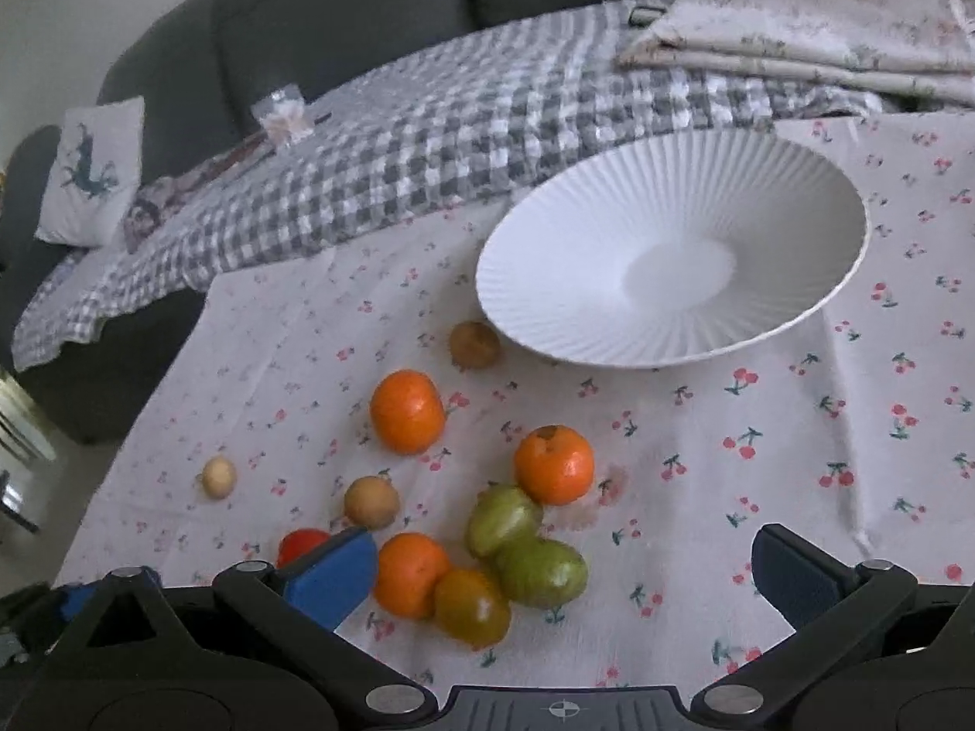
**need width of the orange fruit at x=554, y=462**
33 millimeters

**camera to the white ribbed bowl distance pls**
336 millimeters

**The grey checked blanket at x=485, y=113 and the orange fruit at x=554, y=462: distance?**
366 millimeters

